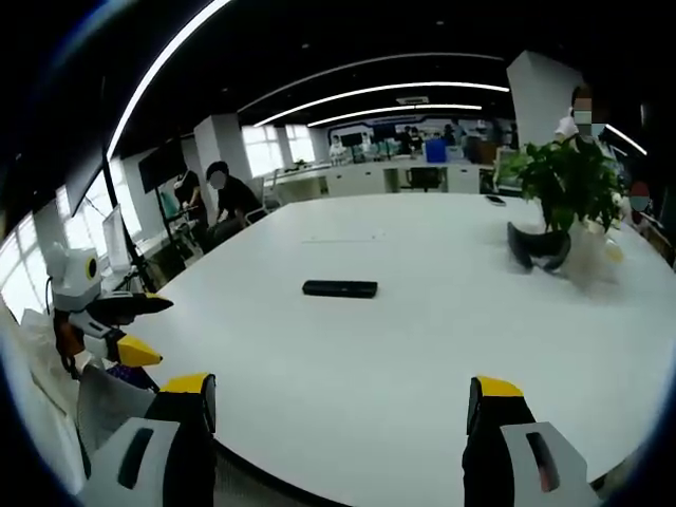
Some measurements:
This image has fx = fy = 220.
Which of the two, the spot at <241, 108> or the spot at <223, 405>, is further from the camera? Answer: the spot at <241, 108>
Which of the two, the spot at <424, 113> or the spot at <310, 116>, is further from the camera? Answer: the spot at <310, 116>
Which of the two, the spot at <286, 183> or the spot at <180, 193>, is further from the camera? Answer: the spot at <286, 183>
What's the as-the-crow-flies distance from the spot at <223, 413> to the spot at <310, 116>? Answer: about 6.05 meters
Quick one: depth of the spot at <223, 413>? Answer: about 0.23 meters
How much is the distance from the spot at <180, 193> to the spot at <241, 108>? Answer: about 2.28 meters
